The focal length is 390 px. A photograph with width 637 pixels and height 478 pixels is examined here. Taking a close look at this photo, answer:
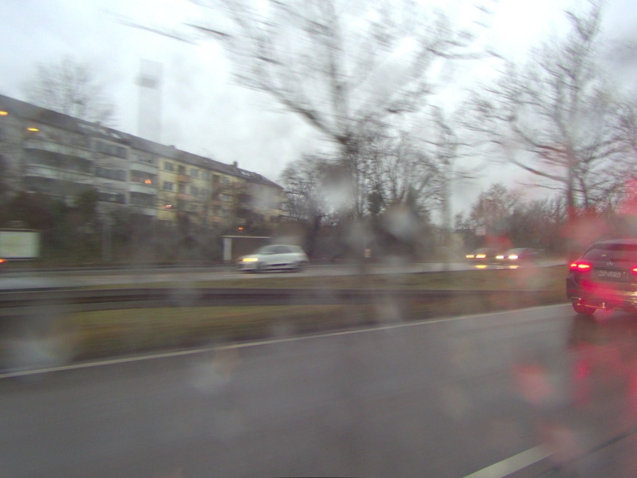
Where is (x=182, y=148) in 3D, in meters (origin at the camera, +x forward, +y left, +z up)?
(35.58, 12.36, 7.84)

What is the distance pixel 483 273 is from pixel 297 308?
14.0 meters

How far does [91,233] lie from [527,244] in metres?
57.2

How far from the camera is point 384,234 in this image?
4457 cm

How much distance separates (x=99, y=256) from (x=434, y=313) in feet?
95.2

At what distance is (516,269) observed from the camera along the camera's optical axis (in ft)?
68.6

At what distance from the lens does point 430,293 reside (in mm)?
9195

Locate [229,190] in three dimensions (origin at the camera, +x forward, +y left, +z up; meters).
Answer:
(40.09, 9.10, 4.73)

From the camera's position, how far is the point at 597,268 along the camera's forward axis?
6.99 meters

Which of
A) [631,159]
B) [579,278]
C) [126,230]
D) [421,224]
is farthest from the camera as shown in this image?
[421,224]

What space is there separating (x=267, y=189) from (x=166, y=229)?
32.6 feet

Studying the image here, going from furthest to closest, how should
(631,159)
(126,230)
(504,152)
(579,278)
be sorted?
1. (126,230)
2. (631,159)
3. (504,152)
4. (579,278)

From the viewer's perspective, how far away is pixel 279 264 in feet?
72.5

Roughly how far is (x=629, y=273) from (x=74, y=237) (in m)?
35.1

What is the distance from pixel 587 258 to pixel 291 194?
30299 mm

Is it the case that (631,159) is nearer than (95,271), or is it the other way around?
(631,159)

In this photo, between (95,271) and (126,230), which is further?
(126,230)

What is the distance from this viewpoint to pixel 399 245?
4538cm

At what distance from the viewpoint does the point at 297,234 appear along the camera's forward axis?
131ft

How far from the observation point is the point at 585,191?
76.5ft

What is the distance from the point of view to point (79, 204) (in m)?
33.7

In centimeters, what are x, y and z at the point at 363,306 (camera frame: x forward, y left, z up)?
(776, -90, -128)

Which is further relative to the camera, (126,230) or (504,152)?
(126,230)
